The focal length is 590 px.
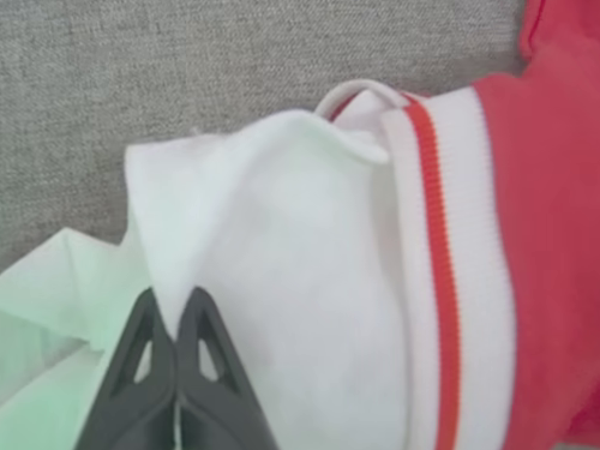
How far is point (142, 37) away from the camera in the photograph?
13.4 centimetres

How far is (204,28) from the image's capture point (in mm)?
139

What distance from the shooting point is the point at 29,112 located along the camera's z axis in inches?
4.83

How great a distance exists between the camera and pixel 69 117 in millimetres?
125

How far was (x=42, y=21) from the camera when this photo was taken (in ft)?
0.420

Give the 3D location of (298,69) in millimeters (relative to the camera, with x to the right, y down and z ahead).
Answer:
(-1, -38, 143)

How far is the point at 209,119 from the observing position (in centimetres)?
13.4

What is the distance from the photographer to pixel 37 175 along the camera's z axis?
0.121 m

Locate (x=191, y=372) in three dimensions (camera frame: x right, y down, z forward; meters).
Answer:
(-0.014, 0.019, 0.075)

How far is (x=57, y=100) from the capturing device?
0.125 metres

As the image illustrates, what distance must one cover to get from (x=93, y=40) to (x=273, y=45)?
0.142 feet

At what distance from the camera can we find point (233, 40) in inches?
5.53

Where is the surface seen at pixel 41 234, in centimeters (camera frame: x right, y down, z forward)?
(-5.5, 0.2, 11.8)
